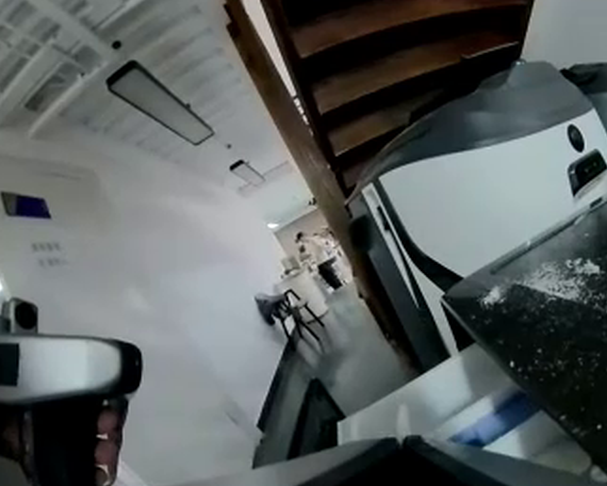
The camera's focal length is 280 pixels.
farther item, the drawer at (457,394) vs pixel (602,292):
The drawer at (457,394)
camera-to-pixel (330,275) distance:
4.29 m
pixel (247,439) depth (from camera):
1.71 m
the drawer at (457,394) / pixel (247,439) distance:
1.98 m
